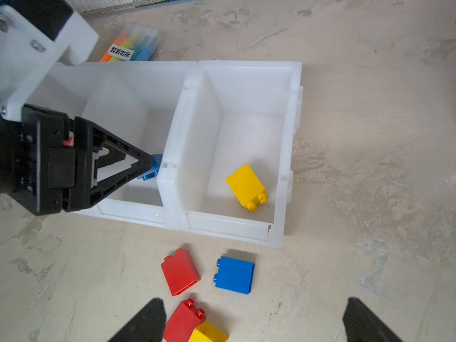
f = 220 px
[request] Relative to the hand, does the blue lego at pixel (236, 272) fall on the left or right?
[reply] Left, I think.
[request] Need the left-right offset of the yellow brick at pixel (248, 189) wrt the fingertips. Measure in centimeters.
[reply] Around 0.4 centimetres to the left.
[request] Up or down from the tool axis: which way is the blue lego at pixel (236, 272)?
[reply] Shift down.
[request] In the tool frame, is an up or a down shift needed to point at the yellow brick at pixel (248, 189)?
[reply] The gripper should go down.
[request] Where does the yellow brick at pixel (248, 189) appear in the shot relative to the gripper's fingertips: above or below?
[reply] In the shot, the yellow brick at pixel (248, 189) is above the gripper's fingertips.
